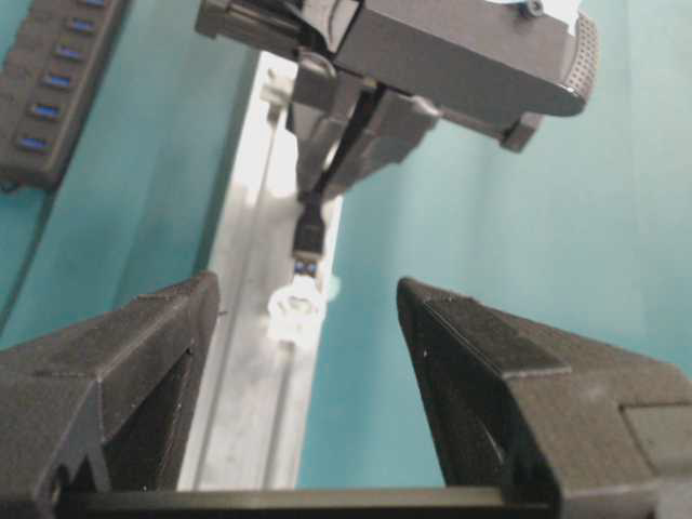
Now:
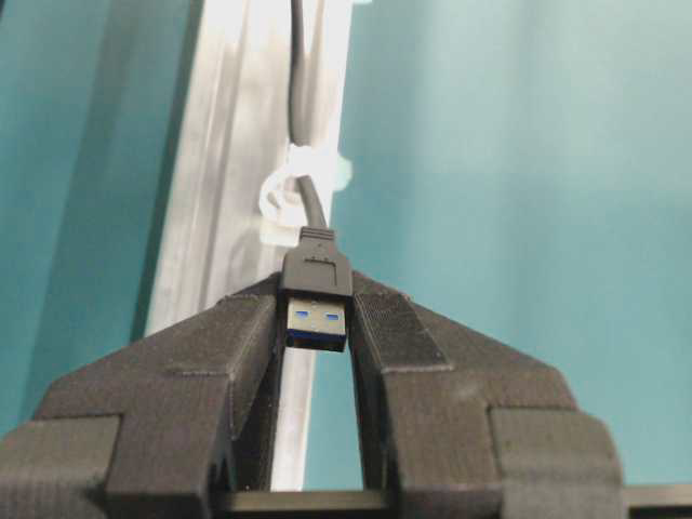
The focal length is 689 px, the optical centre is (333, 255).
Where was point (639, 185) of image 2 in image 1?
[568, 313]
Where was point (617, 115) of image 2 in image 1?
[552, 257]
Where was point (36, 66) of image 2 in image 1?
[101, 189]
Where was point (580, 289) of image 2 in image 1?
hidden
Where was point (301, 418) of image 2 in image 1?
[290, 478]
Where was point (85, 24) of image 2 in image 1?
[142, 159]
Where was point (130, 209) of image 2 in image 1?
hidden
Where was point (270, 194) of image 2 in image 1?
[279, 302]
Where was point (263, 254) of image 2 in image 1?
[269, 346]
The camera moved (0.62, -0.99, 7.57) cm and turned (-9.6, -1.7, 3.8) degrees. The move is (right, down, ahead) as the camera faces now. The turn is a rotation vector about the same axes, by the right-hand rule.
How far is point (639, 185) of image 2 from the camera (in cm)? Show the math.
In image 1: (568, 313)
Lens distortion: small
Without the rotation = (568, 313) rotated by (9.6, 1.7, -3.8) degrees = (591, 181)
Shift in x = 591 - 639 = -48 px
Pixels from centre = 591 - 333 = 258 px
Depth = (focal length * move right - pixels from centre * move ahead) / shift = (689 * 0.62 - 258 * 7.57) / (-48) = (427.18 - 1953.06) / (-48) = -1525.88 / (-48) = 31.8 cm
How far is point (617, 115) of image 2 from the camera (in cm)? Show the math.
In image 1: (552, 257)
Lens distortion: small
Without the rotation = (552, 257) rotated by (9.6, 1.7, -3.8) degrees = (574, 124)
Shift in x = 574 - 617 = -43 px
Pixels from centre = 574 - 333 = 241 px
Depth = (focal length * move right - pixels from centre * move ahead) / shift = (689 * 0.62 - 241 * 7.57) / (-43) = (427.18 - 1824.37) / (-43) = -1397.19 / (-43) = 32.5 cm
